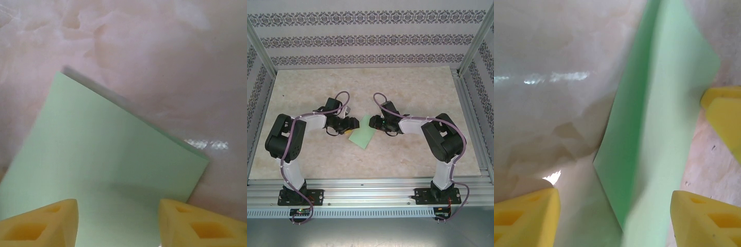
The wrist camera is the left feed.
Does the TCP fall short of the paper at (101, 154) after 1.3 cm along its heading?
Yes
What horizontal-and-vertical displacement aligns the gripper with the paper at (101, 154) in cm? Answer in a sentence.
The in-plane displacement between the gripper axis and the paper at (101, 154) amounts to 0.9 cm to the left and 1.3 cm up.
